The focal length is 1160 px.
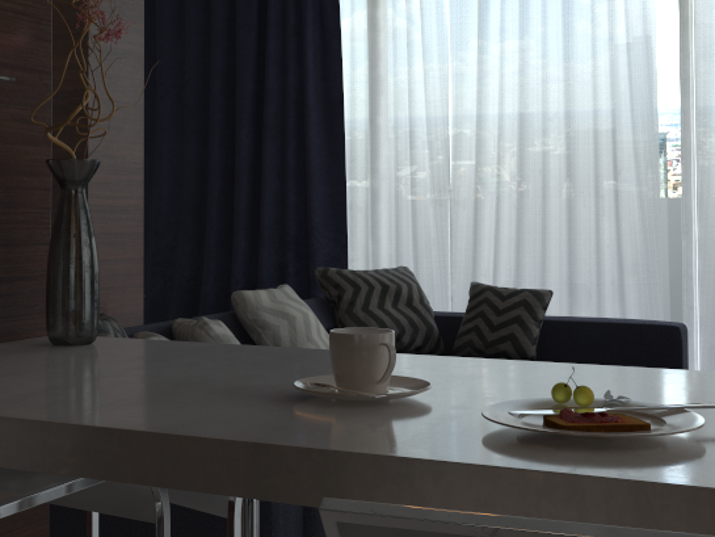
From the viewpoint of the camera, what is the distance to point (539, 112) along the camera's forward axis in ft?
20.2

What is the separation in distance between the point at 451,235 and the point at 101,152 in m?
2.02

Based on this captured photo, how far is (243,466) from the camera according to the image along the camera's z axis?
1240mm

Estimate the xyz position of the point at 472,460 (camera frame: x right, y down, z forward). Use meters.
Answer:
(0.11, 0.18, 1.15)

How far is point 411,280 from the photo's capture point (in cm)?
570

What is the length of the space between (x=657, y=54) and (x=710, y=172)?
0.69 meters

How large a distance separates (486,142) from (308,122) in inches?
40.7

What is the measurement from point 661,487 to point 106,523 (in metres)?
2.49

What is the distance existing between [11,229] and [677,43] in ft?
15.0

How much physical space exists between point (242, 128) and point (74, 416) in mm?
5470

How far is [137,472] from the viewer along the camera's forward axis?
1294mm

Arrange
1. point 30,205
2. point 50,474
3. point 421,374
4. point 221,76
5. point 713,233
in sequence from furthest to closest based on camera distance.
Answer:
1. point 221,76
2. point 713,233
3. point 30,205
4. point 421,374
5. point 50,474

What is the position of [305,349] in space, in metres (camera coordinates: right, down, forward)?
(-0.09, 0.14, 2.06)

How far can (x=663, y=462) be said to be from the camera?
1151 mm

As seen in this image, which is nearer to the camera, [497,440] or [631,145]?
[497,440]

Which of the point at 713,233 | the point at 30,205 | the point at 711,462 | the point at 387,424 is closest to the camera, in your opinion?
the point at 711,462

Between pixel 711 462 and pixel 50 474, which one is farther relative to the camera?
pixel 50 474

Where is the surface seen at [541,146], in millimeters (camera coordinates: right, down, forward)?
(968, -648, 6161)

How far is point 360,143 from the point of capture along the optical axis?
6.59 metres

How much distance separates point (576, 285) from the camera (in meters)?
6.10

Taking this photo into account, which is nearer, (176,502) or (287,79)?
(176,502)

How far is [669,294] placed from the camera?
6.04 meters

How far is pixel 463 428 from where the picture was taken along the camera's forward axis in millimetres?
1319
